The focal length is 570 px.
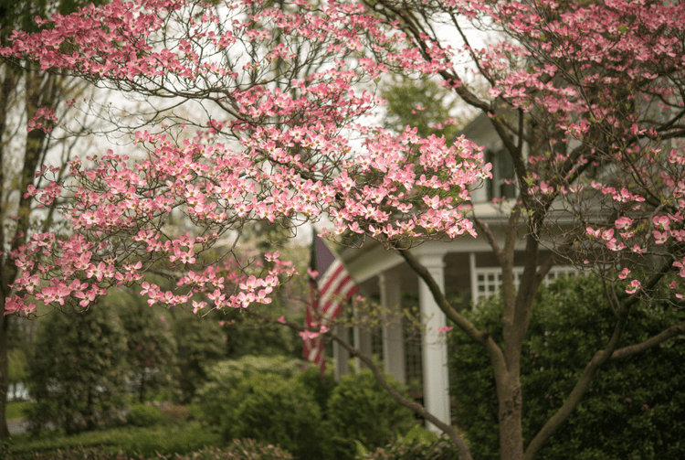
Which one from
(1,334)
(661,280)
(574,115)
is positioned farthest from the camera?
(1,334)

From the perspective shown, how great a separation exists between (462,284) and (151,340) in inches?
292

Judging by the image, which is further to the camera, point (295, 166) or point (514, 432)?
point (514, 432)

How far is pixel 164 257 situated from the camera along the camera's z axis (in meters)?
3.28

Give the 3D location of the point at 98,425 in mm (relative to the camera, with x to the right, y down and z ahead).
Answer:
(-4855, 3884, 11383)

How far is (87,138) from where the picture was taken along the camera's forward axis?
10883 mm

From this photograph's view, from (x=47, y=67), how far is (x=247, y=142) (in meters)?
1.41

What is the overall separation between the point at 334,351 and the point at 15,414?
14.2 metres

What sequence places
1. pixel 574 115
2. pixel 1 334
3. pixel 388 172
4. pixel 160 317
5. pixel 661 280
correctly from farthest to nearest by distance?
pixel 160 317, pixel 1 334, pixel 574 115, pixel 661 280, pixel 388 172

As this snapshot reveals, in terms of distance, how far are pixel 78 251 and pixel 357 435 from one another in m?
5.84

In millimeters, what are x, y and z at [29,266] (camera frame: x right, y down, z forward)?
(-1829, 214, 3350)

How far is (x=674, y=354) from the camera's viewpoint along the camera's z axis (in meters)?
4.77

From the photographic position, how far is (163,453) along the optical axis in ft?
26.1

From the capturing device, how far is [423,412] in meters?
5.25

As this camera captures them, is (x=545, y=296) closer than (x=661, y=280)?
No

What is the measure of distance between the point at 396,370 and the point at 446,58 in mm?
6208

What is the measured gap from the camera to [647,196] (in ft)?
15.4

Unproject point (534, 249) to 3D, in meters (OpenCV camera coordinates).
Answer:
(1.74, 0.17, 5.20)

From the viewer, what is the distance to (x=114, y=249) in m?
3.42

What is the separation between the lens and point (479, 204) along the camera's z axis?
379 inches

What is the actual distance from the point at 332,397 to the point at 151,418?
5.36m

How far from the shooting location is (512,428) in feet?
15.9

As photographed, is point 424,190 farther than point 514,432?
No
